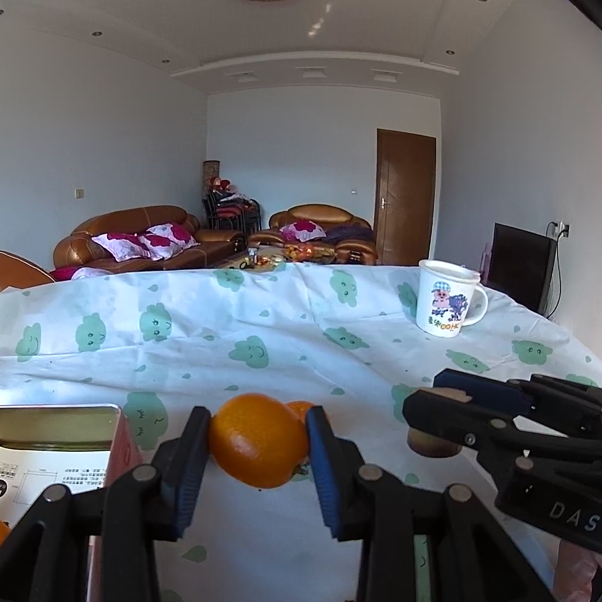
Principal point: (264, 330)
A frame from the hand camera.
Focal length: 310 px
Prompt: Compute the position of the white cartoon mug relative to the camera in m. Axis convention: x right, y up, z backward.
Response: [0.260, 0.068, -0.357]

